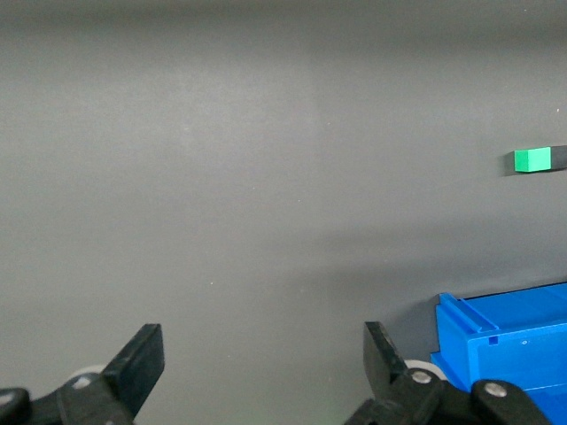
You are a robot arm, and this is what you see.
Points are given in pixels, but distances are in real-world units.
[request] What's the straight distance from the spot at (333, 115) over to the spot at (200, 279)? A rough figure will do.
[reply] 36 centimetres
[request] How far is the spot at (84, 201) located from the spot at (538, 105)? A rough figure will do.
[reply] 78 centimetres
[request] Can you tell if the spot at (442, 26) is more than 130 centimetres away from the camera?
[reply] no
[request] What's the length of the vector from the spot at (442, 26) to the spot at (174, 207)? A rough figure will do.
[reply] 53 centimetres
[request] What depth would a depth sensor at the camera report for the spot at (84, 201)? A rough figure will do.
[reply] 58 centimetres
